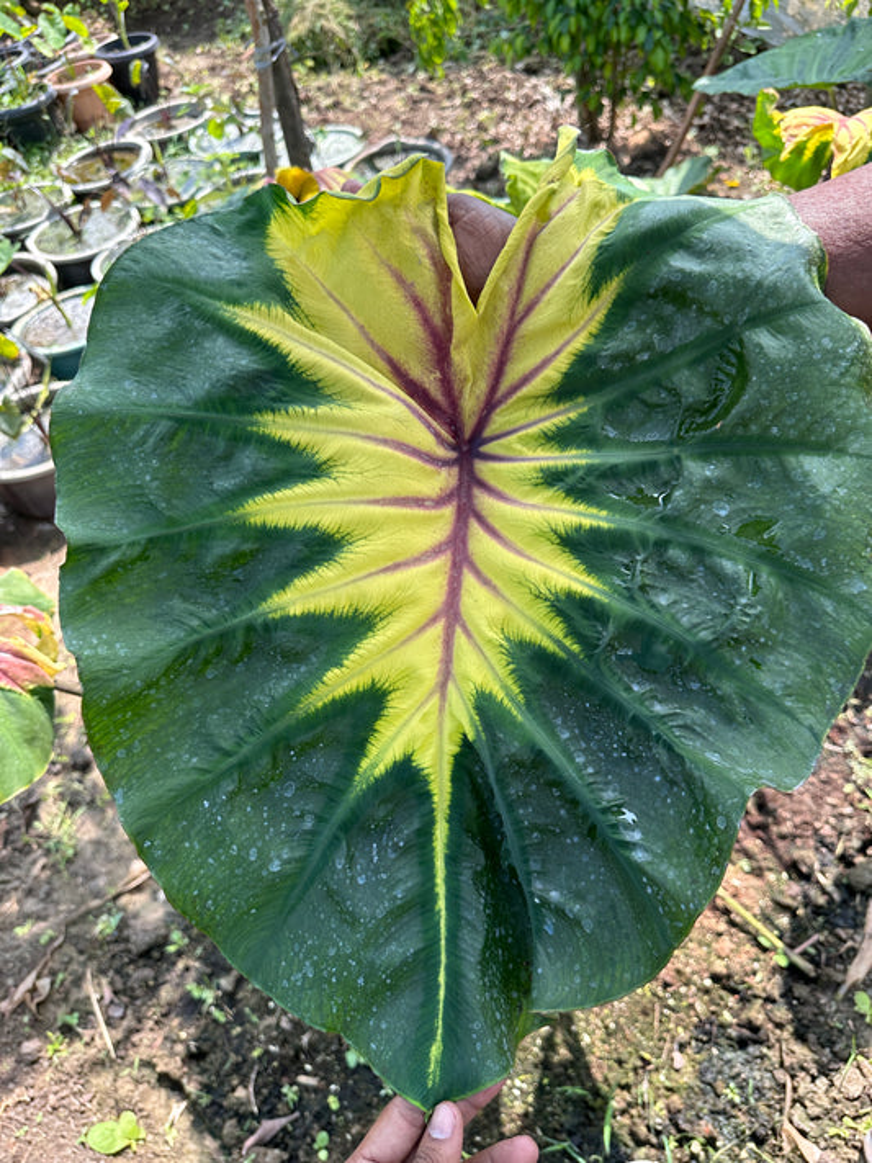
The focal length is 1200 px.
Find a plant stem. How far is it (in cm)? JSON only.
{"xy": [766, 933], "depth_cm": 100.9}
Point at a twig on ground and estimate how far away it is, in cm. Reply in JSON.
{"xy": [98, 1013], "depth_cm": 104.0}
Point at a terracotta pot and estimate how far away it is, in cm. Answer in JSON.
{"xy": [82, 90], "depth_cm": 239.1}
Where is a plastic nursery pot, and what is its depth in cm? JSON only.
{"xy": [82, 241], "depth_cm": 200.9}
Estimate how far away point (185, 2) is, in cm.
297.2
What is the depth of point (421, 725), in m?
0.623
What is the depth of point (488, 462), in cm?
65.3
